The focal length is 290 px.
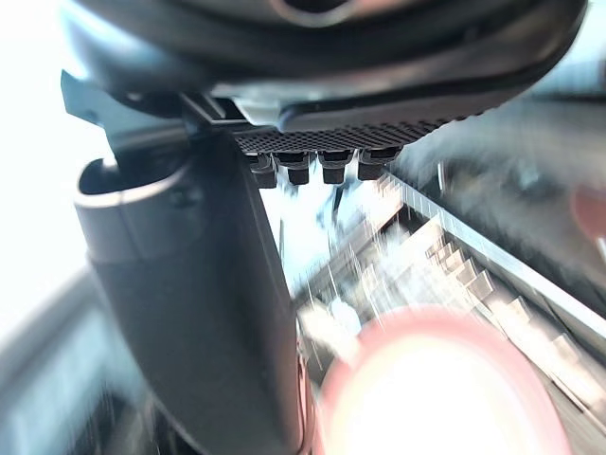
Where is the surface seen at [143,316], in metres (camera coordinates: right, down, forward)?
(-0.030, 0.015, 0.052)

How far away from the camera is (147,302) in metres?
0.051

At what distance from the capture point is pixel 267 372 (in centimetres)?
6.7

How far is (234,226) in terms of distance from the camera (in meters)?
0.055

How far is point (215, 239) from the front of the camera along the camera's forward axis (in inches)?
2.04

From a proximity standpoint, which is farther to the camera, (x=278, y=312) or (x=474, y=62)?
(x=278, y=312)

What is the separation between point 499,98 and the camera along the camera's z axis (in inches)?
1.92

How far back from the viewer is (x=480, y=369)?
25.6cm

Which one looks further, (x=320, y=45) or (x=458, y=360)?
(x=458, y=360)

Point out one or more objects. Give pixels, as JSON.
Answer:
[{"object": "pink cup", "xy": [444, 389]}]

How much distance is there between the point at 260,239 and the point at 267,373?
0.103 feet

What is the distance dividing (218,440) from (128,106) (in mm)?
72

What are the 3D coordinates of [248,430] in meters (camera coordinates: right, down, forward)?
(-0.014, 0.047, 0.068)

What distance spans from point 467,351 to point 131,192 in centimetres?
30.7

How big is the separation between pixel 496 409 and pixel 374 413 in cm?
10.2

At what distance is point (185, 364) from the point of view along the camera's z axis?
0.185 ft

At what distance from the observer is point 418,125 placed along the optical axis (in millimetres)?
62

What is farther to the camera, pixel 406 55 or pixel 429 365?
pixel 429 365
